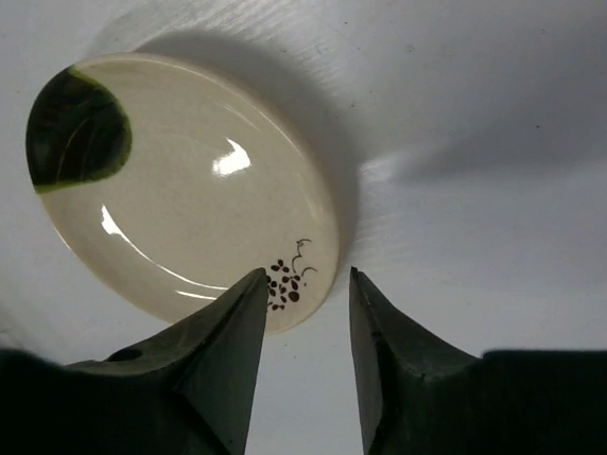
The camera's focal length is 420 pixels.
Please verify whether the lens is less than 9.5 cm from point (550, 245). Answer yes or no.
no

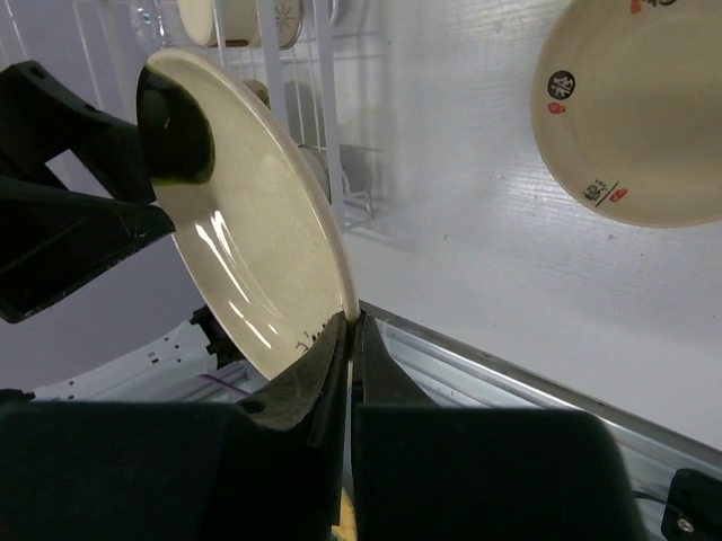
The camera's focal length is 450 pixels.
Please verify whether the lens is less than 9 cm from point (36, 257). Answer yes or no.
no

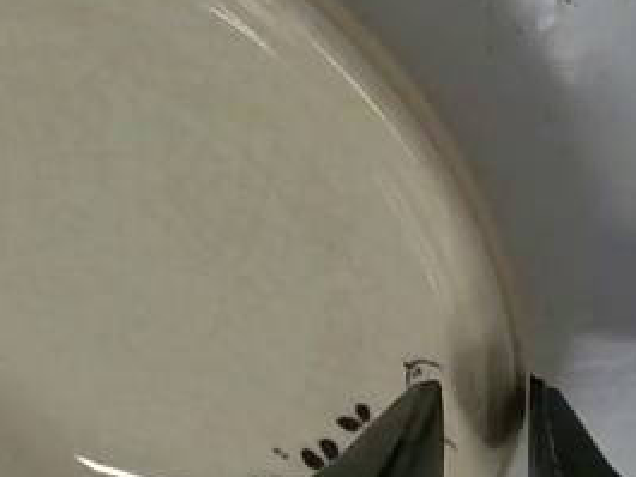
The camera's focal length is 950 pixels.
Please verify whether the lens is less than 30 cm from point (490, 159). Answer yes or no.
yes

